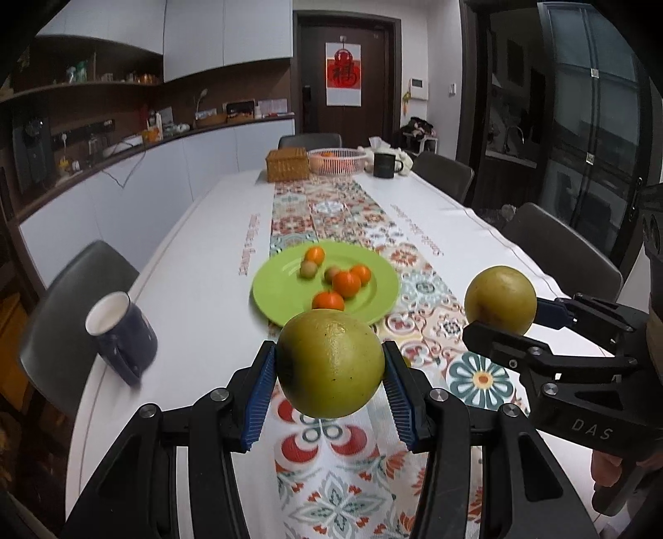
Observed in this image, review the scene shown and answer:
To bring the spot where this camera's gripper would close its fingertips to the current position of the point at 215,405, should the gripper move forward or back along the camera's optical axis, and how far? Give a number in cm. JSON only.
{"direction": "back", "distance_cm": 6.3}

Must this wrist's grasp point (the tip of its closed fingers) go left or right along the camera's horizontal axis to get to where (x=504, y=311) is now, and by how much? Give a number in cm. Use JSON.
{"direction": "right", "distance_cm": 9.3}

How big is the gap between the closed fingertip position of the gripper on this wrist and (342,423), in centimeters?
14.3

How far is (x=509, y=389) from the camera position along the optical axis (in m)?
0.233

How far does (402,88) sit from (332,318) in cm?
249.5

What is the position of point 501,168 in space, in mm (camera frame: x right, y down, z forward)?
(1515, -994, 1689)

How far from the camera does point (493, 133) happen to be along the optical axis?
1.938 metres

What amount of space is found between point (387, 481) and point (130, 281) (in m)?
0.576

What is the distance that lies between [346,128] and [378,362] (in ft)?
8.203

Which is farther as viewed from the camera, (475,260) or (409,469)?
(475,260)

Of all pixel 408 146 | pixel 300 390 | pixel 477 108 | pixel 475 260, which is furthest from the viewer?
pixel 408 146

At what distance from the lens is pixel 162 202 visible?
1.258 meters

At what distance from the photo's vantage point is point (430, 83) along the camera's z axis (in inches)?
65.72

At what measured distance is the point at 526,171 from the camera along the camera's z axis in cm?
171.1

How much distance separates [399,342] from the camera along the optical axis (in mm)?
306

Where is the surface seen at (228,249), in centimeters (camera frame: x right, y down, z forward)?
(-20.8, -6.7, 49.6)

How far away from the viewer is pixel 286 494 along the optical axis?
16.5 cm

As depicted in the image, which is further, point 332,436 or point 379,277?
point 379,277

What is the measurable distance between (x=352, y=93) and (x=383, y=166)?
5.431ft

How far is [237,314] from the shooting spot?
1.140ft

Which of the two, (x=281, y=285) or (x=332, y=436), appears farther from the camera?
(x=281, y=285)

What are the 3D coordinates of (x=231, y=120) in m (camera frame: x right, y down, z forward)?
(-0.754, -1.249, 1.590)

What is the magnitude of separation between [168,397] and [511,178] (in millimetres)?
2652

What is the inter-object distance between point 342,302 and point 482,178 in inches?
80.87

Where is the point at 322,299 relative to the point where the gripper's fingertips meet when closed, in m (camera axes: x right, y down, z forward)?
(-0.007, -0.013, 0.184)

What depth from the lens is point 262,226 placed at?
57.8 cm

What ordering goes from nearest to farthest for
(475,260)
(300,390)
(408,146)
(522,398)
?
(300,390) → (522,398) → (475,260) → (408,146)
